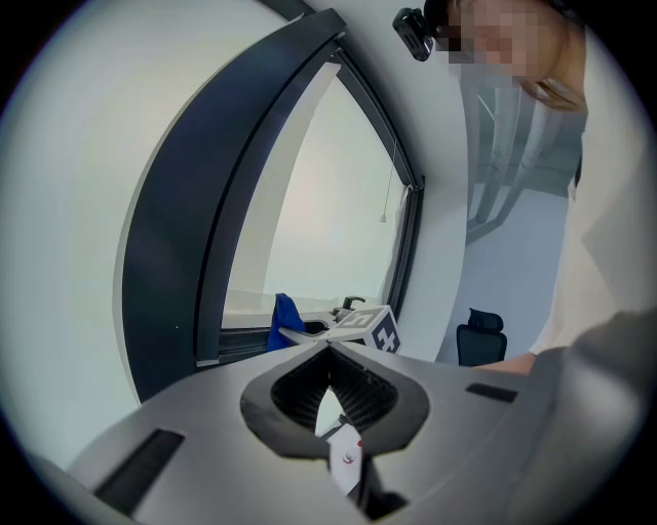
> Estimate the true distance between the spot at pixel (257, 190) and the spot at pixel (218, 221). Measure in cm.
13.3 centimeters
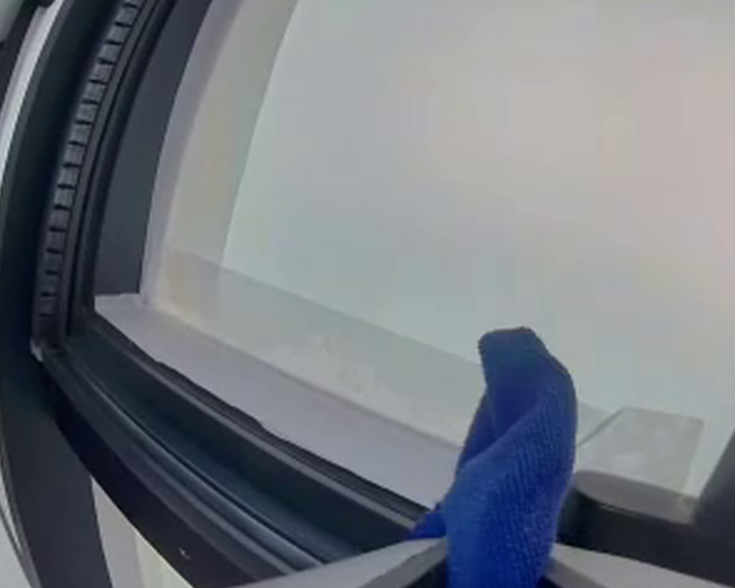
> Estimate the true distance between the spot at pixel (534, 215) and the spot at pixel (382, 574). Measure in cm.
14.3 centimeters
